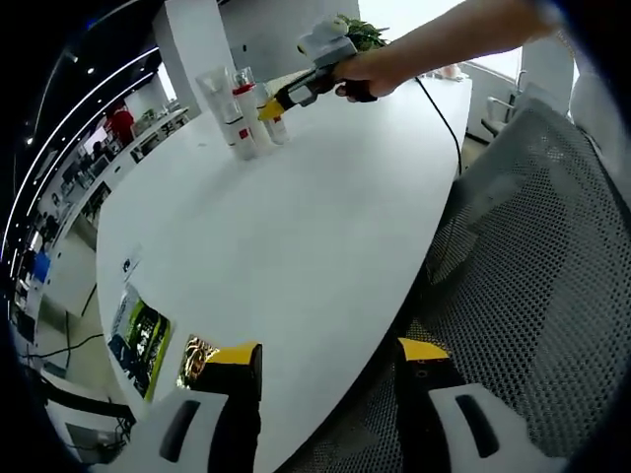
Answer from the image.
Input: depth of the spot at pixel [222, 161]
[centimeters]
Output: Roughly 35.3 centimeters.
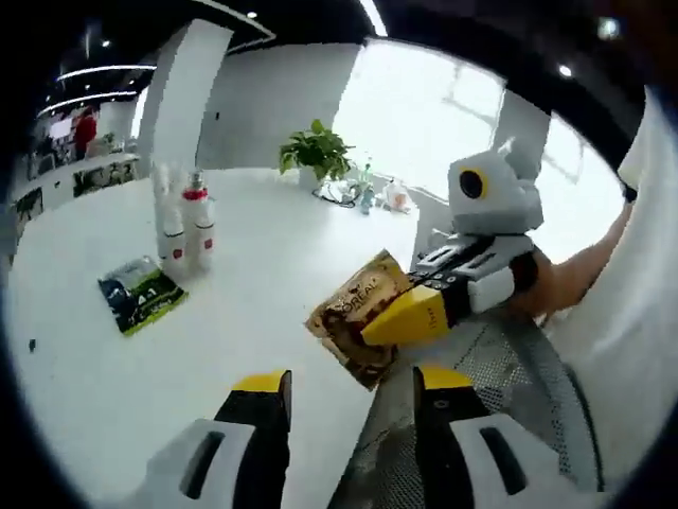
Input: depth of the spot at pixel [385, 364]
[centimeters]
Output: Roughly 12.1 centimeters.
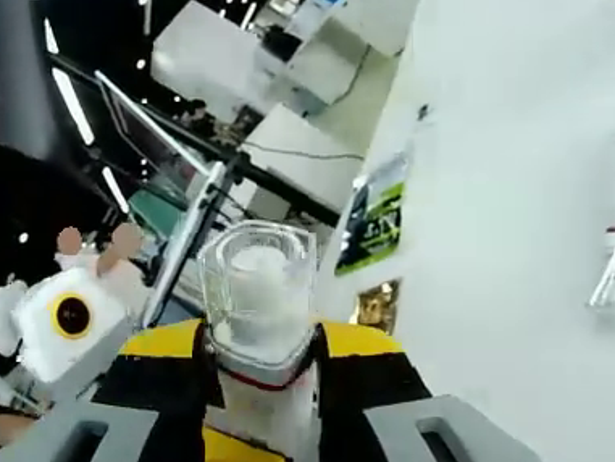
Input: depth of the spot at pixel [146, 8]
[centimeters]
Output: Roughly 315.4 centimeters.
